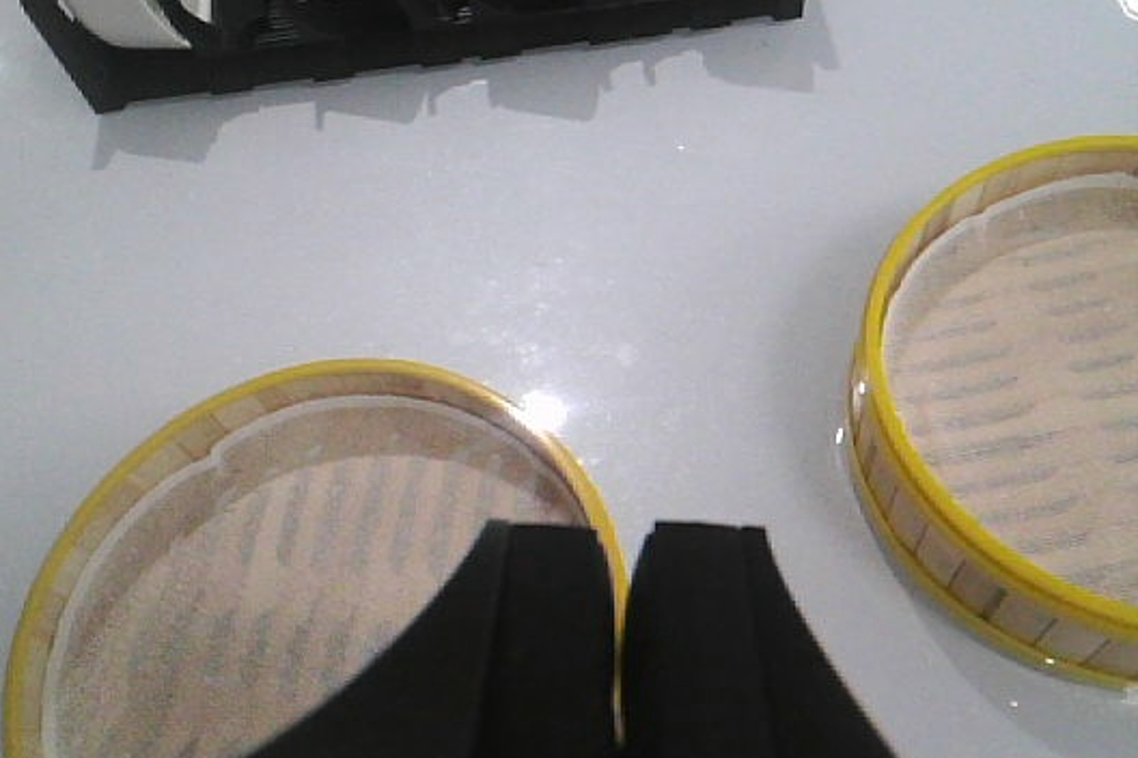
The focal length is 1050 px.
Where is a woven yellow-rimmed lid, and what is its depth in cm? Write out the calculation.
Location: (1083, 369)
Endpoints: (1079, 141), (1079, 675)
Size in pixels = 675 - 141 = 534 px
Real size ~ 22.0 cm
Distance from the camera = focal length * real size / size in pixels = 1050 * 22.0 / 534 = 43.3 cm
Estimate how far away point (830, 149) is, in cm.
54.6
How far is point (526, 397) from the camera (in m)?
0.489
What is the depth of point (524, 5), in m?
0.577
